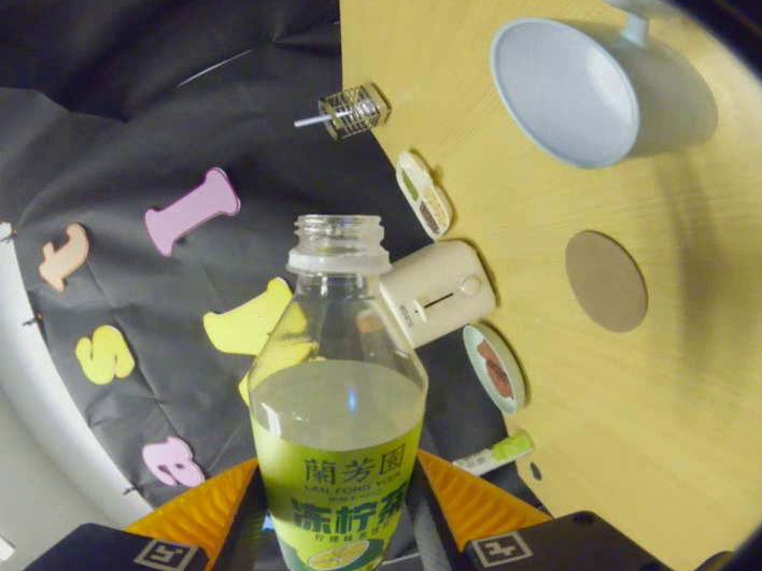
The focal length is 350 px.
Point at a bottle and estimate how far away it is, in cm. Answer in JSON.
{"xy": [339, 379], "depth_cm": 9.7}
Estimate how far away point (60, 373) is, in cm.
95.0
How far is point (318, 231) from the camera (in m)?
0.10
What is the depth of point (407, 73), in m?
0.40
